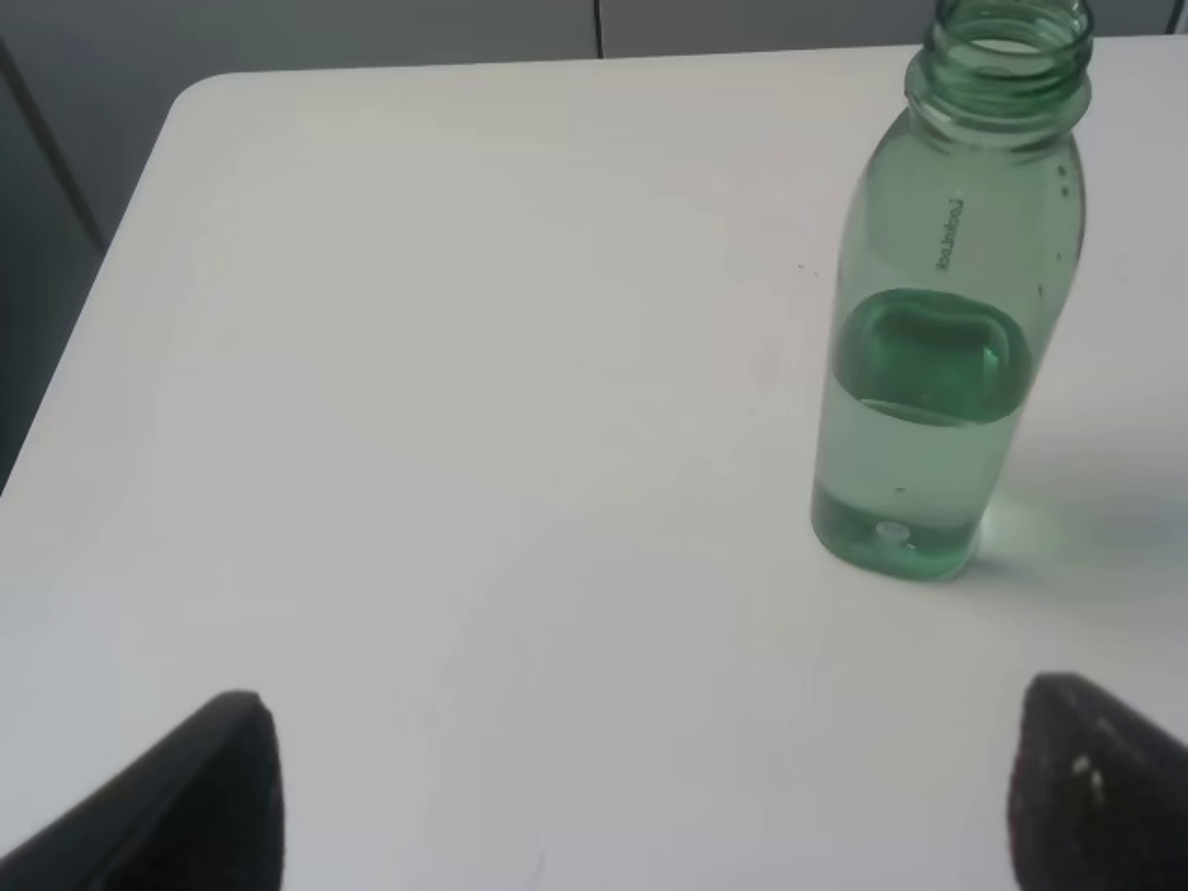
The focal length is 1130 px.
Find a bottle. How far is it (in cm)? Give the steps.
Position in the image: (938, 335)
Edges: (842, 251), (1062, 306)
Span in pixels = sqrt((1062 - 842)**2 + (306 - 251)**2) = 227 px
Real span ~ 6.4 cm
Distance from the camera = focal length * real span / span in pixels = 1130 * 6.4 / 227 = 31.9 cm
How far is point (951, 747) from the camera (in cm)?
38.5
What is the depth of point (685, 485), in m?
0.463
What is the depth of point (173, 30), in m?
0.783
